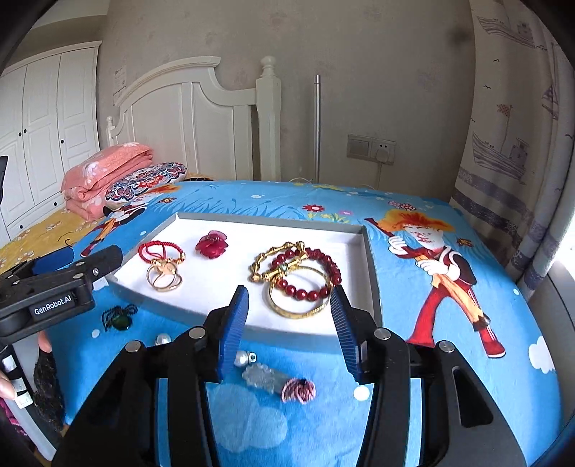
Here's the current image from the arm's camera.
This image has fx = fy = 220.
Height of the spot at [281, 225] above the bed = 2.1 cm
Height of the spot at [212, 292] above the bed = 0.0 cm
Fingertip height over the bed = 7.0 cm
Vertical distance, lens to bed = 17.0 cm
